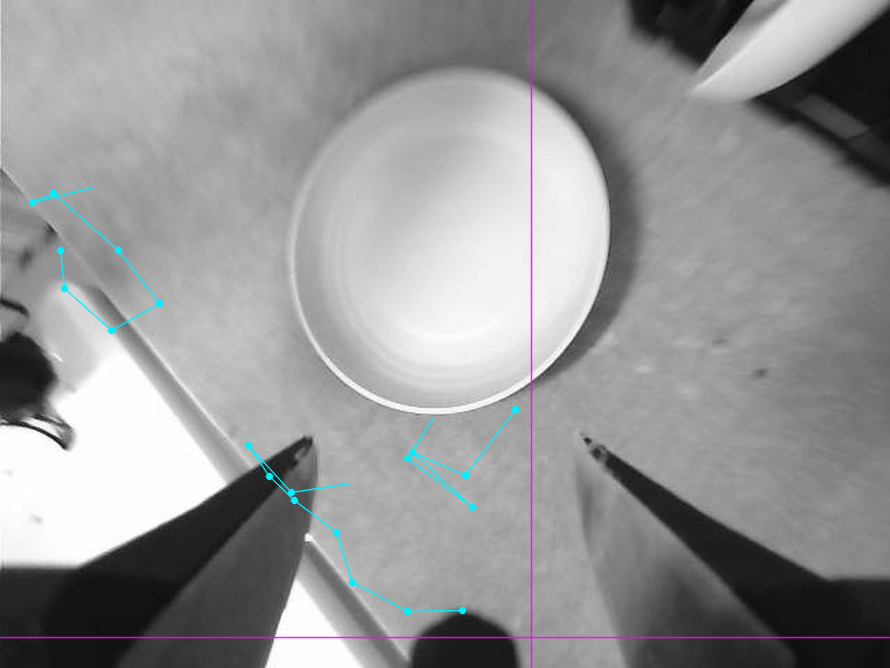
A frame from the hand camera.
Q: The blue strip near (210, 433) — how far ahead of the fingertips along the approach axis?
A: Roughly 26.8cm ahead of the tips.
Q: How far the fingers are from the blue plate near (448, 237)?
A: 26.4cm from the fingertips.
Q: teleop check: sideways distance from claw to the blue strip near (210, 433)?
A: Approximately 17.0cm left.
